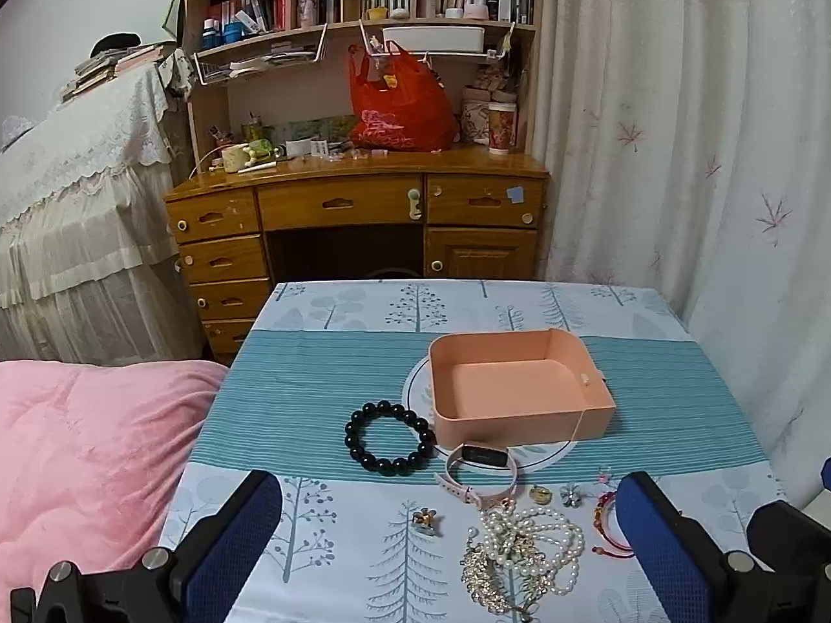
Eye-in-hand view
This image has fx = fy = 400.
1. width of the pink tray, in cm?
Approximately 18.5 cm
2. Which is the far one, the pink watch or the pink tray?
The pink tray
